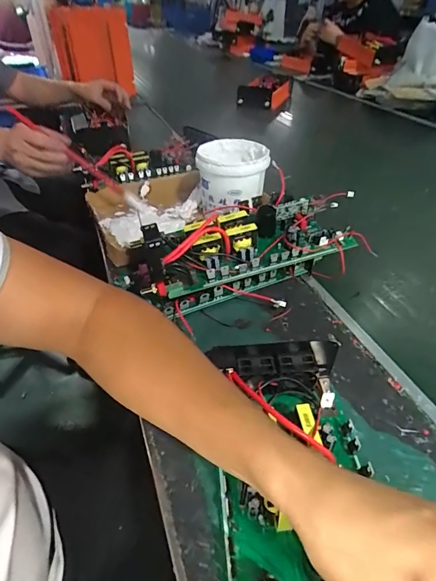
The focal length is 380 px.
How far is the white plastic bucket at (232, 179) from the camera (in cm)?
66.9
